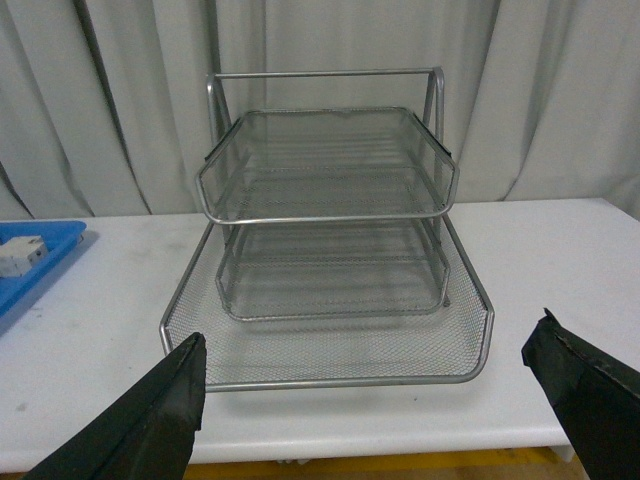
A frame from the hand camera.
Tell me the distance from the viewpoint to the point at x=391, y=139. 68.8 centimeters
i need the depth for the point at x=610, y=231 66.4 centimeters
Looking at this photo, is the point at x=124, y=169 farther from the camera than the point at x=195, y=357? yes
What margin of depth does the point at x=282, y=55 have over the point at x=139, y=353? 14.9 centimeters
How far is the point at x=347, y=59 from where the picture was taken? 61.6 centimeters
